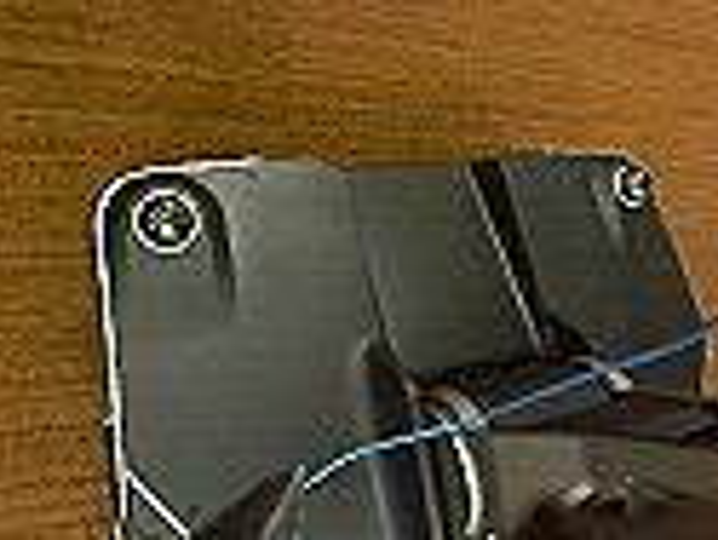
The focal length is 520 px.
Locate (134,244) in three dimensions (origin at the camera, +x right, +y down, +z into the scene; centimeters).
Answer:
(-18.2, -2.1, 43.1)

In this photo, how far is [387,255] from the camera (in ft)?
1.78

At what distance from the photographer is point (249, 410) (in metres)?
0.42

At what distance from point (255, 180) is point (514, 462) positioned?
323 mm

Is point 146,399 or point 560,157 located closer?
point 146,399

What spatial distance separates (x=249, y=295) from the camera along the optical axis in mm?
451

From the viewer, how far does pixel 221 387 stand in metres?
0.42

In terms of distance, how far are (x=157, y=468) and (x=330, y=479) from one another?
132 mm

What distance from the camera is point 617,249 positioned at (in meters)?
0.60

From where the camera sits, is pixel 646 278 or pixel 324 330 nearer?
pixel 324 330

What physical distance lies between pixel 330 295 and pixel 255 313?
0.222 feet

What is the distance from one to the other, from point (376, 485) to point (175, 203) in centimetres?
28.5

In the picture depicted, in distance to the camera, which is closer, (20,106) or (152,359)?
(152,359)

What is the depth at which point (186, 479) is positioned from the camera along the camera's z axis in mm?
401

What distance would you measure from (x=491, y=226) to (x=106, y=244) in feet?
1.29

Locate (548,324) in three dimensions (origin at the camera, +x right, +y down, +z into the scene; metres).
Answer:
(0.201, 0.058, 0.543)

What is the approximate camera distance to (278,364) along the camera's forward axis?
1.444 feet

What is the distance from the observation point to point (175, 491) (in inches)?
15.63

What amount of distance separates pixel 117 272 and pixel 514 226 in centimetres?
39.7

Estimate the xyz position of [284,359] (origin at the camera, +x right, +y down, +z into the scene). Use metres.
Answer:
(-0.063, 0.075, 0.443)

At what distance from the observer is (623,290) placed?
58.7 cm
